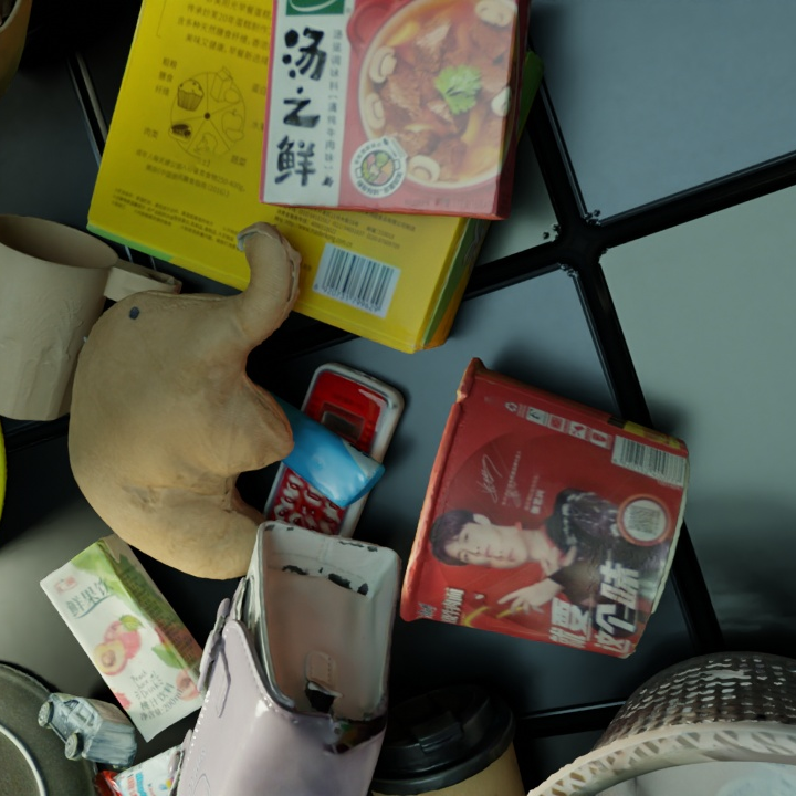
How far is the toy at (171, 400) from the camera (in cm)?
55.8
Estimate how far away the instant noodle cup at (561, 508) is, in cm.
49.6
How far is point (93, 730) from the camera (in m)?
0.644
